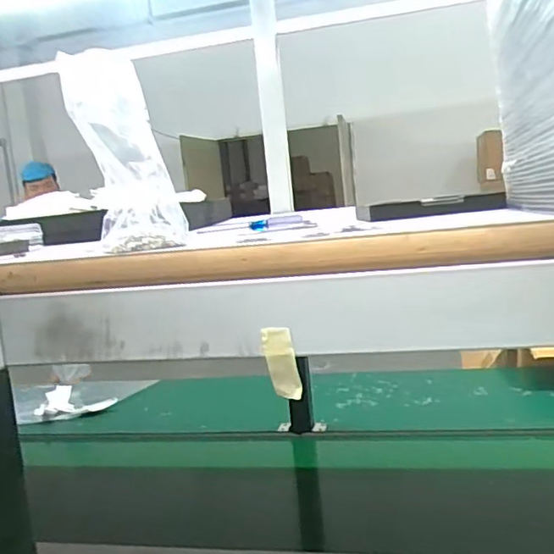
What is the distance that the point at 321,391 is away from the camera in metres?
1.423

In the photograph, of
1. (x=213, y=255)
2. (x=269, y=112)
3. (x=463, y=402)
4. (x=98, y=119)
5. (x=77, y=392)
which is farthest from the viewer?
(x=77, y=392)

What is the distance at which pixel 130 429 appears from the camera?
137.5 centimetres

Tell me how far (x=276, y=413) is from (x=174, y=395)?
301 millimetres

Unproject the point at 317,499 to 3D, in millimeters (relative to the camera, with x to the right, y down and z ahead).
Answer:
(88, 488, 1274)

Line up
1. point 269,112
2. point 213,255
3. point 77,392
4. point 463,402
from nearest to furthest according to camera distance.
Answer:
point 213,255 → point 269,112 → point 463,402 → point 77,392

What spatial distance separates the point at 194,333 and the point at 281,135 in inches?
35.51

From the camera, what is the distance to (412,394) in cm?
135.6

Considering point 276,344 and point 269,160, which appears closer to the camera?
point 276,344

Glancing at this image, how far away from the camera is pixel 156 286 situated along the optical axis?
0.993ft

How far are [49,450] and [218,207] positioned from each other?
2.540ft

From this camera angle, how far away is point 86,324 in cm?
31.3

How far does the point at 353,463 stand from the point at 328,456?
0.057 metres

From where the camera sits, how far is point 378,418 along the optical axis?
4.150 feet

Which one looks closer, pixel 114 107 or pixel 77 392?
pixel 114 107

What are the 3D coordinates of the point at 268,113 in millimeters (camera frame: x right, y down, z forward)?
(-17, -315, 1120)

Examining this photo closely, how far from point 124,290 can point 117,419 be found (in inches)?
46.24

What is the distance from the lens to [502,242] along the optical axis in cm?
26.9

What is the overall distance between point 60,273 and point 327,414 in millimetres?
1049

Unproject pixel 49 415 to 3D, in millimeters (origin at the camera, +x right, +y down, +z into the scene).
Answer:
(-545, 332, 1391)

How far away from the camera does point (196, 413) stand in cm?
146.7

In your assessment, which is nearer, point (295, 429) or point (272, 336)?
point (272, 336)

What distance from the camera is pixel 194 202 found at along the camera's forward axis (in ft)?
2.859
